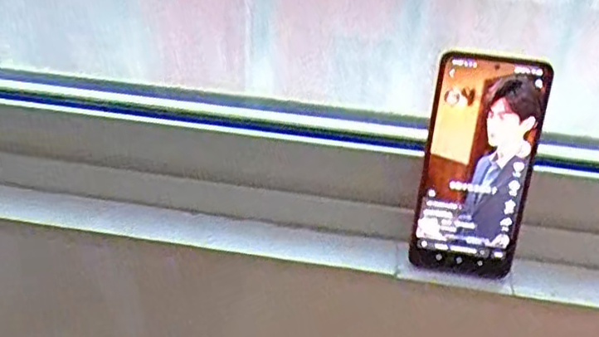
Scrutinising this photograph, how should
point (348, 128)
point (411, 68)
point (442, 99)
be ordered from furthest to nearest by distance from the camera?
point (411, 68)
point (348, 128)
point (442, 99)

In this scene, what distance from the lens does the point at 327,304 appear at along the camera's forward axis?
522 millimetres

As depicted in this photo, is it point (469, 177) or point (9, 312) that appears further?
point (9, 312)

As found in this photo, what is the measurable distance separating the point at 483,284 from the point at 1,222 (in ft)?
1.30

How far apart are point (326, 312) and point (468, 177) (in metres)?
0.17

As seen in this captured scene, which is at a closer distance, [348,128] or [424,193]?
[424,193]

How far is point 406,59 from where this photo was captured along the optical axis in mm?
559

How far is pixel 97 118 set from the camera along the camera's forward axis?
52.6 centimetres

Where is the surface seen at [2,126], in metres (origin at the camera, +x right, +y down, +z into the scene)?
(-0.256, -0.036, 0.538)

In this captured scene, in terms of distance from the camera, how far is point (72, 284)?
1.842 feet

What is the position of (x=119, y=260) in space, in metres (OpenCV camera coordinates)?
(-0.153, 0.078, 0.528)

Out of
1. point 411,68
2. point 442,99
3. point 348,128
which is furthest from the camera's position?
point 411,68

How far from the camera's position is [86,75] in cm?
58.5

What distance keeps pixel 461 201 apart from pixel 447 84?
0.09 m

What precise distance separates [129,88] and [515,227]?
1.182 feet

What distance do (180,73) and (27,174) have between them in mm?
174

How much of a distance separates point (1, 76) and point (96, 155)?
0.397ft

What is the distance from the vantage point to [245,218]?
0.52m

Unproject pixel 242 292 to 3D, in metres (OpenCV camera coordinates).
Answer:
(-0.047, 0.103, 0.516)

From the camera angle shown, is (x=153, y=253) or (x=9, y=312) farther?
(x=9, y=312)

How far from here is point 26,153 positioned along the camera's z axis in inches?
21.05

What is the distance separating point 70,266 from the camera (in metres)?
0.55

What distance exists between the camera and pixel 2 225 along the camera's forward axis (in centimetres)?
52.7
